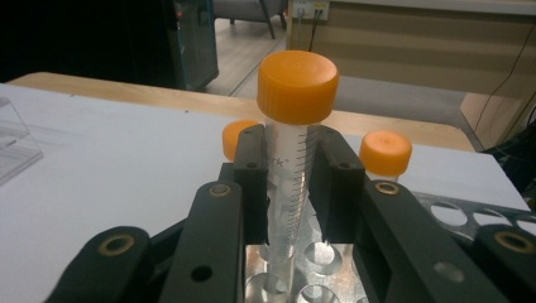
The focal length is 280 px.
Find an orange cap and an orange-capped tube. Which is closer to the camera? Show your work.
Orange cap: at (298, 75), depth: about 6.6 cm
Orange-capped tube: at (231, 131), depth: about 12.5 cm
Compare the depths: 6.6 < 12.5
Closer to the camera: orange cap
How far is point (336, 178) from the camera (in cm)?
7.7
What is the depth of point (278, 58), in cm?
7.0
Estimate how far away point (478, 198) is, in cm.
26.9
